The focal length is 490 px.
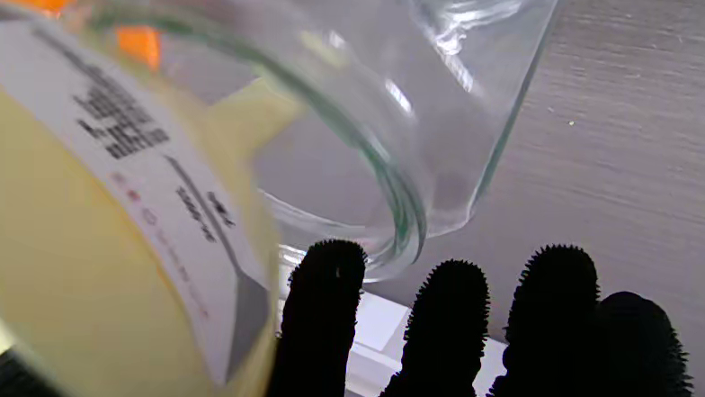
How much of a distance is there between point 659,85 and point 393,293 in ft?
1.023

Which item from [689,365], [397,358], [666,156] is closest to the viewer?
[666,156]

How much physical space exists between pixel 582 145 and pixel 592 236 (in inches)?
2.73

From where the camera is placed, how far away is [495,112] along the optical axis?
9.62 inches

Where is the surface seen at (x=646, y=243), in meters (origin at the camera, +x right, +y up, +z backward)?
(0.163, -0.025, -0.266)

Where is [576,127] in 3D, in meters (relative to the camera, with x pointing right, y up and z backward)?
(0.107, 0.033, -0.237)

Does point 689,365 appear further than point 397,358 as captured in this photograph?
No

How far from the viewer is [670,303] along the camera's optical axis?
0.954 ft

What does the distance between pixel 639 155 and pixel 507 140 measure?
0.062 m

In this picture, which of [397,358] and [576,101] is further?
[397,358]

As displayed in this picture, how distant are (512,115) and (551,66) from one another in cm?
3.0

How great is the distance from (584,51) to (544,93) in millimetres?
28

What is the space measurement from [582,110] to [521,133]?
0.110 feet

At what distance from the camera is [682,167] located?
8.80 inches

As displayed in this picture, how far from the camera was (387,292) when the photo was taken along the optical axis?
0.472 meters

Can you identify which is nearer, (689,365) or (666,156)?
(666,156)

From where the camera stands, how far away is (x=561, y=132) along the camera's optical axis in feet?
0.799

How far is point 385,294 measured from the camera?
477 millimetres

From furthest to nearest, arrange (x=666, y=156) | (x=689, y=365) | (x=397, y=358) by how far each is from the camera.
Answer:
(x=397, y=358) > (x=689, y=365) > (x=666, y=156)

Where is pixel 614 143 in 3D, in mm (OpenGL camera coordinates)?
(123, 25, -232)

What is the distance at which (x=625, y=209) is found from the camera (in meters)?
0.257

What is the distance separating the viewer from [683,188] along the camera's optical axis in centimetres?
23.1

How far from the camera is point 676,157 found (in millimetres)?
221
